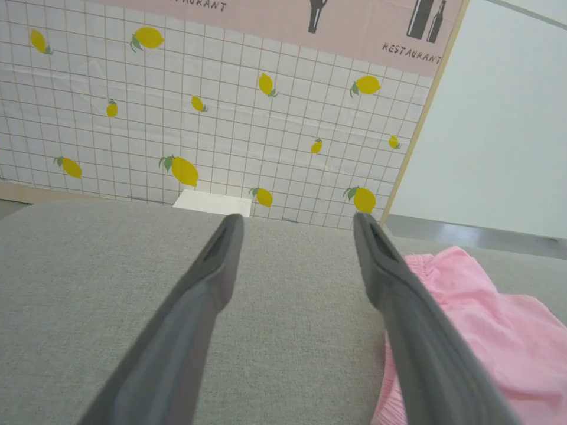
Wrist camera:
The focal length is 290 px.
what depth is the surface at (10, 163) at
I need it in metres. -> 0.862 metres
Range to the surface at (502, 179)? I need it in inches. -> 45.6 inches
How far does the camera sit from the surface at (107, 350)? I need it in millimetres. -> 219 millimetres
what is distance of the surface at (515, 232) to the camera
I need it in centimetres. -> 131.5 centimetres
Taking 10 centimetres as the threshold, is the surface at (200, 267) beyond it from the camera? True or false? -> false
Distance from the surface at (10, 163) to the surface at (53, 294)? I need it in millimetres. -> 905 millimetres
